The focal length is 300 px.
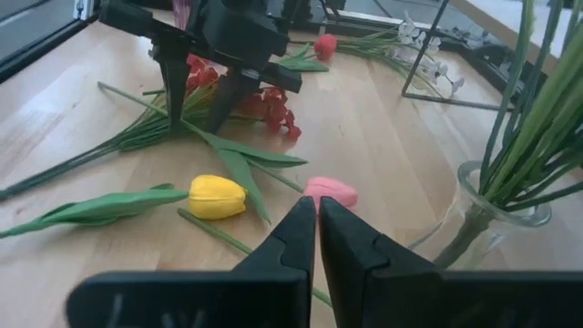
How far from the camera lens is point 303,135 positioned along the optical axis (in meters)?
0.345

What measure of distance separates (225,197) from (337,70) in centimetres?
34.1

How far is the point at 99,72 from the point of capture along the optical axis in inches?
14.91

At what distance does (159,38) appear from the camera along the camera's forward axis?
0.229 m

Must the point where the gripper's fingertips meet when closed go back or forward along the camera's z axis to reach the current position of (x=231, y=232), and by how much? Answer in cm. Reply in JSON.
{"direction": "forward", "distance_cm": 12.6}

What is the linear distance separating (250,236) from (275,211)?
3.3cm

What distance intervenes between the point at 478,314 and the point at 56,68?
1.588 ft

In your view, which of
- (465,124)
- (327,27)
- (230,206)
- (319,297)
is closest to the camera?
(319,297)

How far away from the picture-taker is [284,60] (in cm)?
46.6

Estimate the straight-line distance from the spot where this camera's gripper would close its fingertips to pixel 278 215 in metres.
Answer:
0.149

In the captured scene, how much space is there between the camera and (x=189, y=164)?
0.283 m

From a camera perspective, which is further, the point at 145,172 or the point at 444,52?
the point at 444,52

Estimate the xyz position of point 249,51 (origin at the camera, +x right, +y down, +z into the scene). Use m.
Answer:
(-0.031, -0.083, 0.222)

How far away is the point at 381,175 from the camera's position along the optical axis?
31.1 centimetres

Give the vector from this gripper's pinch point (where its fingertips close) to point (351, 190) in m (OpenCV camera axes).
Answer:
(0.041, 0.006, 0.142)

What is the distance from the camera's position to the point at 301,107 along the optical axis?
0.388 meters

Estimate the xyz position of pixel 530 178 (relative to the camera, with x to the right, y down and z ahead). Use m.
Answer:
(0.097, 0.007, 0.118)

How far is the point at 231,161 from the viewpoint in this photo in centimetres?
26.6

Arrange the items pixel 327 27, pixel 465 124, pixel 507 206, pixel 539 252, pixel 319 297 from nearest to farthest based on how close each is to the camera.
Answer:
pixel 507 206, pixel 319 297, pixel 539 252, pixel 465 124, pixel 327 27

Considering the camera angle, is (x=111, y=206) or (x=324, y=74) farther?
(x=324, y=74)

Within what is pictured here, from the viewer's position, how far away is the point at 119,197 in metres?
0.216

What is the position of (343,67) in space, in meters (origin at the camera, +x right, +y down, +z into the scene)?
(0.091, -0.160, 0.501)

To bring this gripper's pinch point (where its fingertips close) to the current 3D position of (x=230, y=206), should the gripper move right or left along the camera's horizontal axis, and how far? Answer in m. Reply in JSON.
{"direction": "left", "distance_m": 0.057}

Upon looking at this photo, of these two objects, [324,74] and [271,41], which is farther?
[324,74]

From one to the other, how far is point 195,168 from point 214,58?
102 millimetres

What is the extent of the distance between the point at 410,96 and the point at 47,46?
0.531 m

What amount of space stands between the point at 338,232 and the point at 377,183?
23.6 cm
